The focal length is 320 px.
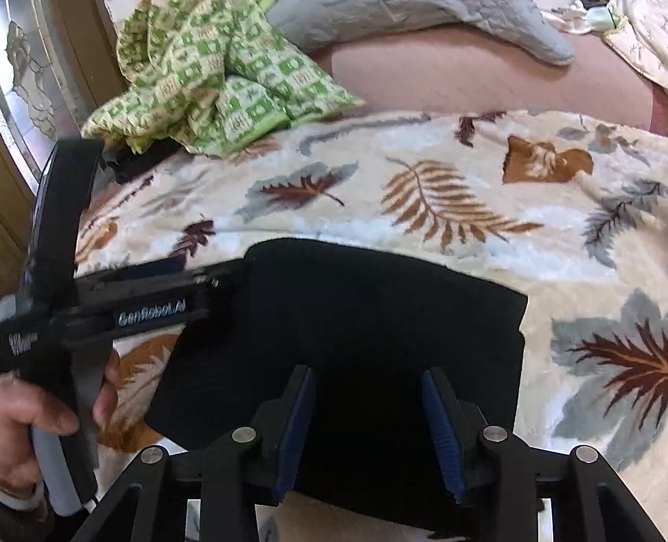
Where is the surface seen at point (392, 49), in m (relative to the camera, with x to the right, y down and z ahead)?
(0.096, -0.411, 0.482)

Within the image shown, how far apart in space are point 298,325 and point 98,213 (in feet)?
2.206

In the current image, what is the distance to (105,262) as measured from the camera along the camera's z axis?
0.403 meters

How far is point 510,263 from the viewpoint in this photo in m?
0.226

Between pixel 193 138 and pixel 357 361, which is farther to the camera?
pixel 193 138

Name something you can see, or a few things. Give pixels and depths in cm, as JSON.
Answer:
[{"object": "black pants", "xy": [359, 329], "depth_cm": 17.3}, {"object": "leaf-patterned blanket", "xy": [463, 193], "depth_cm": 30.6}, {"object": "green checked quilt", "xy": [202, 68], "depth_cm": 45.3}]

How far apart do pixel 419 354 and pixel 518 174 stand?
27.1 cm

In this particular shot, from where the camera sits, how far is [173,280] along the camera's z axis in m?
0.149

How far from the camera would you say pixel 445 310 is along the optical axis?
16.9cm

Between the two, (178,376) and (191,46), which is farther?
(191,46)

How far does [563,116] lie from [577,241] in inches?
12.45

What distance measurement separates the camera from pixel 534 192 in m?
0.283

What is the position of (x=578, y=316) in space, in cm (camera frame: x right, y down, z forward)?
(17.2, 3.0, 17.8)

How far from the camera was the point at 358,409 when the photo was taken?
6.08 inches

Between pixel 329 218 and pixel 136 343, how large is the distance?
0.232 meters

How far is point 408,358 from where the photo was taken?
159mm

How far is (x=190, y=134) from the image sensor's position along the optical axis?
23.96 inches

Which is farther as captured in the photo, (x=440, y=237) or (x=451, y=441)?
(x=440, y=237)
